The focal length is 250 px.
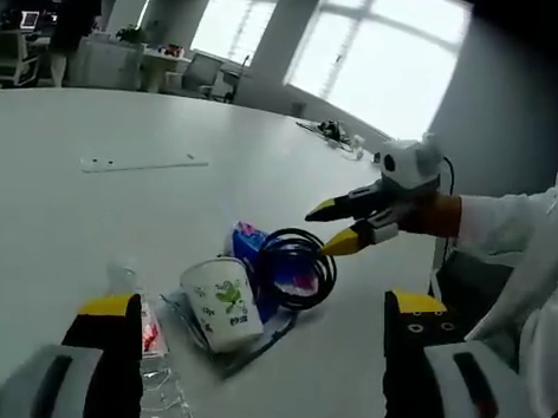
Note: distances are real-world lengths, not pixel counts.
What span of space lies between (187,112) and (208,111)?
13.8 cm

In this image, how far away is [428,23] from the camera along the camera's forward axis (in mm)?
1606

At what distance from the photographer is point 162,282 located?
0.861ft

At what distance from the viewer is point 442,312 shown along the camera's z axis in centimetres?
8.7

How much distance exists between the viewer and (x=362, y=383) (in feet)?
0.806

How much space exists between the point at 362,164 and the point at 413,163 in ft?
3.576

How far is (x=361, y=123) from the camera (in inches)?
90.41

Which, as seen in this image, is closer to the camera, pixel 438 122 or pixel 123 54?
pixel 123 54

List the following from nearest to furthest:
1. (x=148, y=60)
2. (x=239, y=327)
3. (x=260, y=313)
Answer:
1. (x=239, y=327)
2. (x=260, y=313)
3. (x=148, y=60)

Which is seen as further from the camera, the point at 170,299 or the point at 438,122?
the point at 438,122

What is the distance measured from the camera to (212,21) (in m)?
3.303

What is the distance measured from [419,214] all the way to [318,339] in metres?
0.201

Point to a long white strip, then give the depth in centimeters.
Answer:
(142, 161), 44.5 centimeters

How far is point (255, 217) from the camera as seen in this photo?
1.510ft

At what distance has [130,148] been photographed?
0.463 meters

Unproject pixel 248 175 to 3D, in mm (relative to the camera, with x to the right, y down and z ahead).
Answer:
(-73, -82, 600)

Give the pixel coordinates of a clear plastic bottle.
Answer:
[151,368]

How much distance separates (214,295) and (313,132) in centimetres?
140.6

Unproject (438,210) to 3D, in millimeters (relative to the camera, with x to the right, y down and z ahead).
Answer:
(207, 7, 276)
